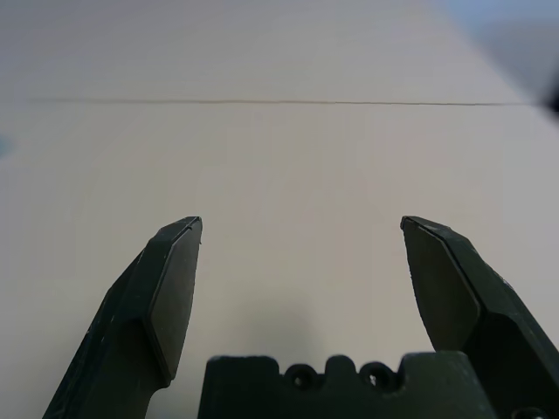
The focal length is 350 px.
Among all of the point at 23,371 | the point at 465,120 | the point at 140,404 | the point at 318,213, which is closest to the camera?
the point at 140,404

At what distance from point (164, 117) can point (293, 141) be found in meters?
0.17

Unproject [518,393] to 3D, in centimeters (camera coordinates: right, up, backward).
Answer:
(5.0, -3.8, -6.9)

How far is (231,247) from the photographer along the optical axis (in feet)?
0.85

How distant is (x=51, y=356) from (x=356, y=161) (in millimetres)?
282

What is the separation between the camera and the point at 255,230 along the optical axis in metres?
0.27

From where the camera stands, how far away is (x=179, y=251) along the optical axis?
105 mm

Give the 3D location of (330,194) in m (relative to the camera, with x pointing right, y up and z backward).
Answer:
(0.048, 0.013, -0.299)

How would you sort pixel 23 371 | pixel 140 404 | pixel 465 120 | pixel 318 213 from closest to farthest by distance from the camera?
pixel 140 404 < pixel 23 371 < pixel 318 213 < pixel 465 120

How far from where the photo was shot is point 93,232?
27.4 centimetres

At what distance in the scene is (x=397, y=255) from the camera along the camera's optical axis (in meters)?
0.25

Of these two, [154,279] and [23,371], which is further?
[23,371]

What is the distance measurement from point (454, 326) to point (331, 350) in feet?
0.40

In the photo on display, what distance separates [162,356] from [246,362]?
1.35 inches

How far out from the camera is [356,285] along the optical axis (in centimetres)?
22.9

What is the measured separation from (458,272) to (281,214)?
0.657 ft

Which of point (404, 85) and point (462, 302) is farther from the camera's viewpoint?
point (404, 85)

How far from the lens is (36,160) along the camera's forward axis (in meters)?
0.36

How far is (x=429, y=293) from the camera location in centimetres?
10.2

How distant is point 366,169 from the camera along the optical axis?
32.4cm

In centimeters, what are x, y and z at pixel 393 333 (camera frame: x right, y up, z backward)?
(7.1, -7.4, -20.5)

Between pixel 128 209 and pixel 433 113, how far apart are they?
1.133 feet

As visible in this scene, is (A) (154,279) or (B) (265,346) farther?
(B) (265,346)
